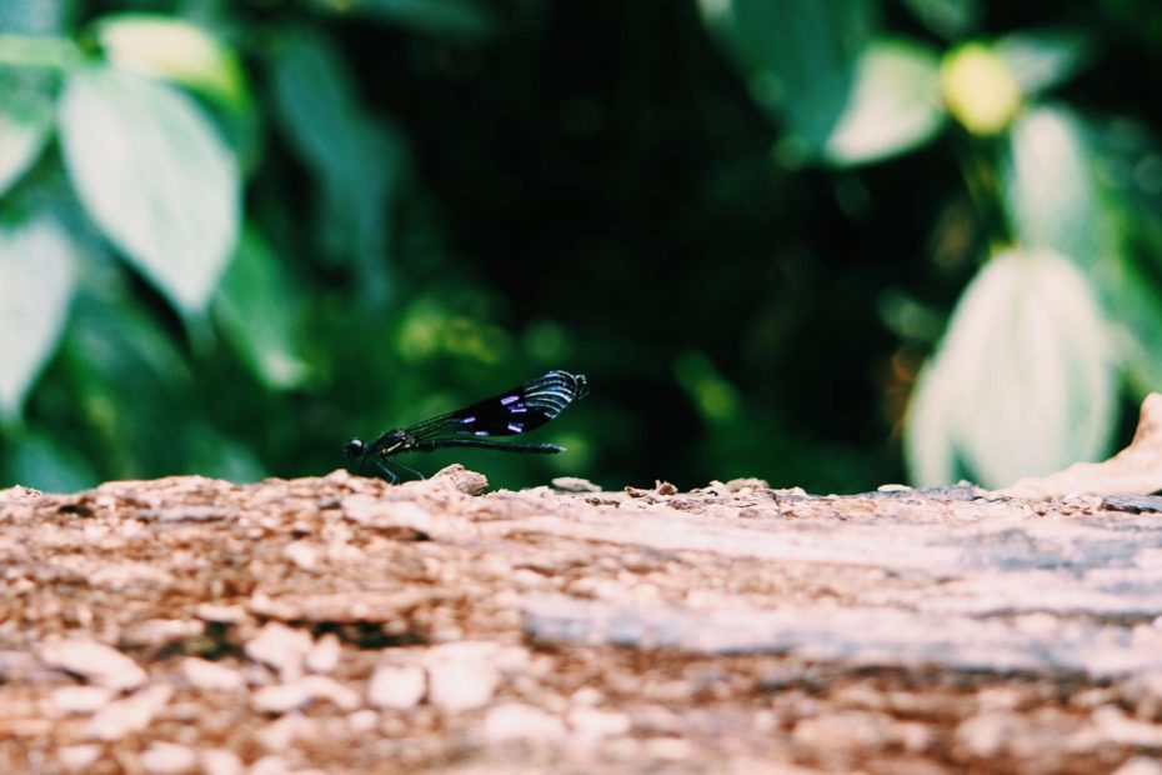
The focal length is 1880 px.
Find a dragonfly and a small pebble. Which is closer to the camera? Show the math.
Dragonfly: pixel (481, 423), depth ≈ 24.4 cm
Small pebble: pixel (95, 664), depth ≈ 19.1 cm
Compare the depths: 19.1 < 24.4
Answer: small pebble
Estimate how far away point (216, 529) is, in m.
0.20
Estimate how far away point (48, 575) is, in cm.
20.0
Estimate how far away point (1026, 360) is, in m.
0.33
